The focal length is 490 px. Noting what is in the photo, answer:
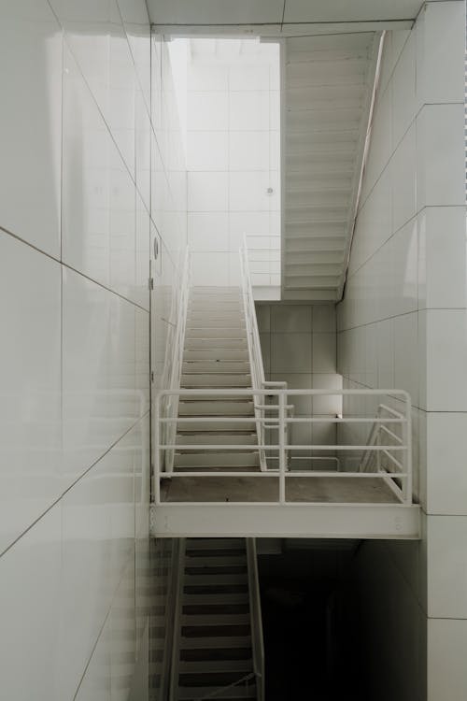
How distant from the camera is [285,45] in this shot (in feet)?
14.3

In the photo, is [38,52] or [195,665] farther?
[195,665]

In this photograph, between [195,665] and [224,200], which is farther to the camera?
[224,200]

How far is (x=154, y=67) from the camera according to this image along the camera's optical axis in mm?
3746

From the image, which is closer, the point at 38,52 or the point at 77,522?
the point at 38,52

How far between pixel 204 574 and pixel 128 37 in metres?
5.10

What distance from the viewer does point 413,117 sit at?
353 centimetres

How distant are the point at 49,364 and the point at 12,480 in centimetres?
35

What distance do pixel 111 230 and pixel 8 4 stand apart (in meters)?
1.10

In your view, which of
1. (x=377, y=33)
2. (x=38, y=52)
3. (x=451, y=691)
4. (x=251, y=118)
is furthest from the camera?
(x=251, y=118)

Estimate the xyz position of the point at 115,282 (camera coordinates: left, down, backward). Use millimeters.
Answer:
(554, -317, -2287)

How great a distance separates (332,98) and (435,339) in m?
2.88

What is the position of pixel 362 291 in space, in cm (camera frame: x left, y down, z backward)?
(-147, -67, -555)

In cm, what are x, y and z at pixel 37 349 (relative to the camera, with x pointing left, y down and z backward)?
(52, 0, -129)

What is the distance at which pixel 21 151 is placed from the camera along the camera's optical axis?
118 cm

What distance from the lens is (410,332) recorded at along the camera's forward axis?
3.58 m

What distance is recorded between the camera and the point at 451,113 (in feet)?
10.7

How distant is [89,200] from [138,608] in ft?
7.93

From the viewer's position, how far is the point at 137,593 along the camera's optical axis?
9.70 feet

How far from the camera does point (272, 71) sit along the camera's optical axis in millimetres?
7934

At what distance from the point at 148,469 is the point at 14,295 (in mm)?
2427

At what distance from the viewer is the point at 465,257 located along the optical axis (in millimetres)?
3221

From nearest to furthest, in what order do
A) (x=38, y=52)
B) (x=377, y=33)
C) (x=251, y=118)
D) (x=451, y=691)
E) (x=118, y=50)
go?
(x=38, y=52), (x=118, y=50), (x=451, y=691), (x=377, y=33), (x=251, y=118)
